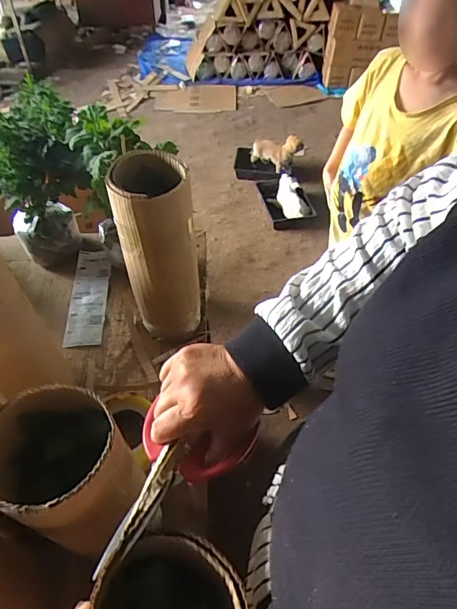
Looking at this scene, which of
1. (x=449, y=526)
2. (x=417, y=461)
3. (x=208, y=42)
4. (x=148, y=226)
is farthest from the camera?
(x=208, y=42)

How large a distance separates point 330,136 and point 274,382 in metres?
2.319

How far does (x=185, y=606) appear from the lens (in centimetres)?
34.7

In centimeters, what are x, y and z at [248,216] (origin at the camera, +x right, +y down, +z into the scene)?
(9.9, -42.5, 210.2)

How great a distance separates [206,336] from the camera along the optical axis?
86.2cm

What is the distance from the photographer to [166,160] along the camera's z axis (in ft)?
2.090

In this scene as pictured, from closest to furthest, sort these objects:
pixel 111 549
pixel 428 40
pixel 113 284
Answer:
pixel 111 549
pixel 428 40
pixel 113 284

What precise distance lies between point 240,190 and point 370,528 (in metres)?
2.194

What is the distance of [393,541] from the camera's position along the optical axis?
0.550 ft

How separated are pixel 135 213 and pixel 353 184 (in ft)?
1.866

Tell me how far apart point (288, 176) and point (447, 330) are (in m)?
1.986

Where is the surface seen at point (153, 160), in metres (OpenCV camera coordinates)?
(-0.110, -0.212, 0.636)

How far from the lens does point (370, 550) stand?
177 millimetres

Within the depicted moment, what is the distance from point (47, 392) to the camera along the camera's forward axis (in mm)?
426

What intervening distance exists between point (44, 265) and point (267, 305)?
27.20 inches

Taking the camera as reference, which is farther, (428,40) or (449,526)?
(428,40)

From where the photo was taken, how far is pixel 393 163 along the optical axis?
0.895 metres

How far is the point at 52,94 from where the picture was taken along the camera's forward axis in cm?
78.2

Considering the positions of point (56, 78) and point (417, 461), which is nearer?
point (417, 461)

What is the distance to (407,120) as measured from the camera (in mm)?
846

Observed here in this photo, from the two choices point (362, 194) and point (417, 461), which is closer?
point (417, 461)

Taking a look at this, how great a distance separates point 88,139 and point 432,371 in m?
0.660

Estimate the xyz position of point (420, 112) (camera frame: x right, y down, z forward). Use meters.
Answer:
(0.364, -0.364, 0.820)
